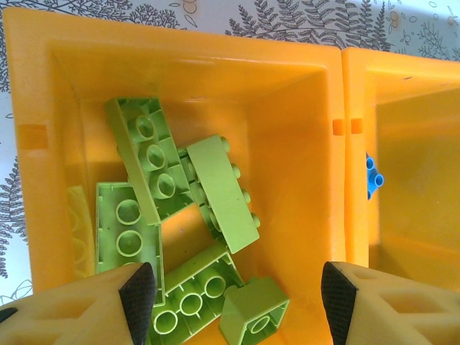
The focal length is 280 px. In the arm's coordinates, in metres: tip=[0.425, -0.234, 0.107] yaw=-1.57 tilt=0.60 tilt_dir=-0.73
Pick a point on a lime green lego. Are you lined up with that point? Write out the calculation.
Lime green lego: pixel (147, 150)
Going straight down, the gripper lands at: (179, 228)
Offset right in the image ≈ -0.021 m
Offset up in the image ≈ 0.046 m
Image right, in the arm's axes = (cos(yaw), sin(yaw)) = (cos(-1.57), sin(-1.57)) = (0.001, -1.000)
Image up, in the arm's axes = (-sin(yaw), cos(yaw)) = (1.000, 0.001)
Move = offset right × image right + offset up × image up = -0.021 × (0.001, -1.000) + 0.046 × (1.000, 0.001) = (0.046, 0.021) m
New position = tip + move = (0.425, -0.234) + (0.046, 0.021) = (0.471, -0.213) m
Length of the move = √(0.046² + 0.021²) = 0.051 m
Lined up (within 0.02 m)? 0.051 ≥ 0.02, so no
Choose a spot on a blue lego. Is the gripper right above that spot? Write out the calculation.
Blue lego: pixel (376, 180)
Going straight down, the gripper lands at: (179, 228)
Offset right in the image ≈ 0.144 m
Offset up in the image ≈ 0.025 m
Image right, in the arm's axes = (cos(yaw), sin(yaw)) = (cos(-1.57), sin(-1.57)) = (0.001, -1.000)
Image up, in the arm's axes = (-sin(yaw), cos(yaw)) = (1.000, 0.001)
Move = offset right × image right + offset up × image up = 0.144 × (0.001, -1.000) + 0.025 × (1.000, 0.001) = (0.025, -0.144) m
New position = tip + move = (0.425, -0.234) + (0.025, -0.144) = (0.450, -0.378) m
Length of the move = √(0.025² + (-0.144)²) = 0.146 m
Lined up (within 0.02 m)? 0.146 ≥ 0.02, so no
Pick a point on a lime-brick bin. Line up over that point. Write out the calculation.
Lime-brick bin: pixel (275, 103)
Going straight down, the gripper lands at: (179, 228)
Offset right in the image ≈ 0.046 m
Offset up in the image ≈ 0.071 m
Image right, in the arm's axes = (cos(yaw), sin(yaw)) = (cos(-1.57), sin(-1.57)) = (0.001, -1.000)
Image up, in the arm's axes = (-sin(yaw), cos(yaw)) = (1.000, 0.001)
Move = offset right × image right + offset up × image up = 0.046 × (0.001, -1.000) + 0.071 × (1.000, 0.001) = (0.071, -0.046) m
New position = tip + move = (0.425, -0.234) + (0.071, -0.046) = (0.496, -0.280) m
Length of the move = √(0.071² + (-0.046)²) = 0.085 m
Lined up before moving (within 0.02 m)? 0.085 ≥ 0.02, so no
